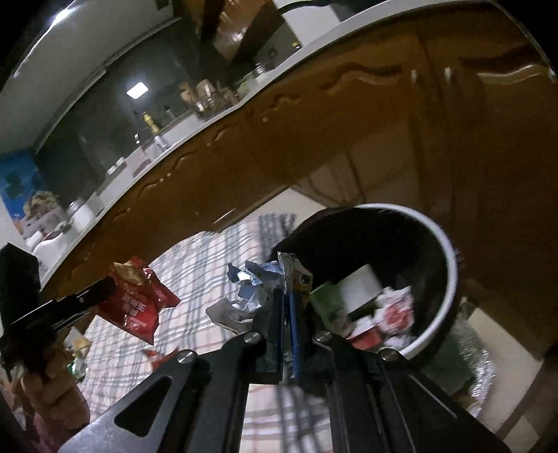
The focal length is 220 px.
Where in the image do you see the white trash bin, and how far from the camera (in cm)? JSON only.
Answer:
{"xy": [450, 265], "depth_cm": 14.6}

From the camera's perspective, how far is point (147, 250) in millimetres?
1453

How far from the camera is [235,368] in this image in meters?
0.062

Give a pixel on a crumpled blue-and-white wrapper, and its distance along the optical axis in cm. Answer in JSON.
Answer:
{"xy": [248, 293], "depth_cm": 13.7}

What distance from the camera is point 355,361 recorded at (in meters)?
0.064

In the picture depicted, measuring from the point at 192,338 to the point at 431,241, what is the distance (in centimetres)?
32.9

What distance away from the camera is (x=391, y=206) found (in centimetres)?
23.5

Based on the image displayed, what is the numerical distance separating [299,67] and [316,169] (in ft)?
1.703

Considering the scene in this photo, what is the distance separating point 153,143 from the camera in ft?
5.059

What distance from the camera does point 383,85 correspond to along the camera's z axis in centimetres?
32.6

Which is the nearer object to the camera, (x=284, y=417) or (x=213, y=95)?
(x=284, y=417)

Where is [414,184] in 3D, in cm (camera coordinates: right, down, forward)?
(33.2, -13.9, 45.9)

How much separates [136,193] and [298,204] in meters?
1.176

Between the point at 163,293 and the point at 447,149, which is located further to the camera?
the point at 447,149

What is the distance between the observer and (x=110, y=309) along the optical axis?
0.146 metres

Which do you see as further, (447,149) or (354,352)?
(447,149)

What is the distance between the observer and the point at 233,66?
62.85 inches

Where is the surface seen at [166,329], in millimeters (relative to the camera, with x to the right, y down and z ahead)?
(-206, 157, 313)

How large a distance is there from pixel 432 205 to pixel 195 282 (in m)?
0.568
